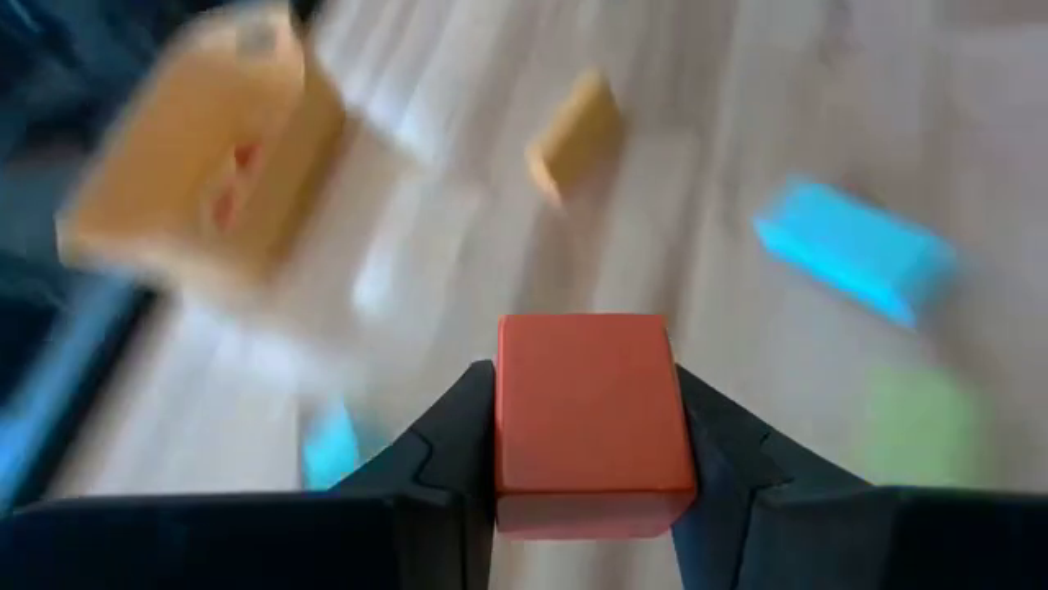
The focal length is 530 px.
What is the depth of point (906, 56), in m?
0.24
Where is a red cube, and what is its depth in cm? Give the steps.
Pixel: (585, 417)
Edge pixels: (495, 427), (686, 427)
Apparent size = 686 - 495 = 191 px
True size: about 3.0 cm
Distance from the camera = focal length * true size / apparent size = 530 * 3.0 / 191 = 8.3 cm
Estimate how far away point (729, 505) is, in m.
0.07
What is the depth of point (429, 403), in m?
0.27
